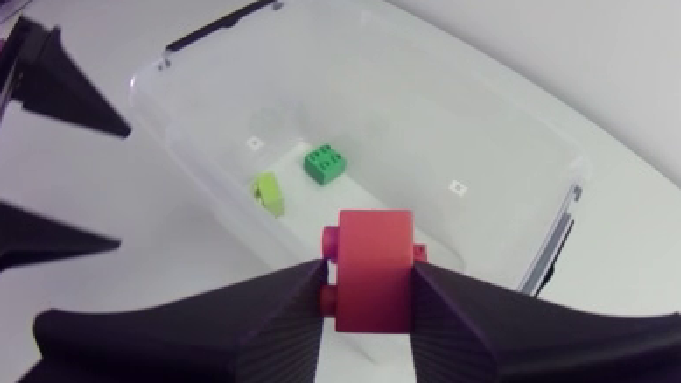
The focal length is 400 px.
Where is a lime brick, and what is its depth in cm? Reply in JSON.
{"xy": [270, 191], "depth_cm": 36.3}
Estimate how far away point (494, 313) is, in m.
0.058
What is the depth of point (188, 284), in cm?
32.8
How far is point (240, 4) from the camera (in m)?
0.610
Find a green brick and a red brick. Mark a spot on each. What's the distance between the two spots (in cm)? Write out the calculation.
Green brick: at (326, 161), depth ≈ 40.5 cm
Red brick: at (373, 270), depth ≈ 10.0 cm
Difference across the image ≈ 5.4 cm
Depth difference = 40.5 - 10.0 = 30.5 cm
Straight-line distance = √(difference across the image² + depth difference²) = √(5.4² + 30.5²) = 31.0 cm
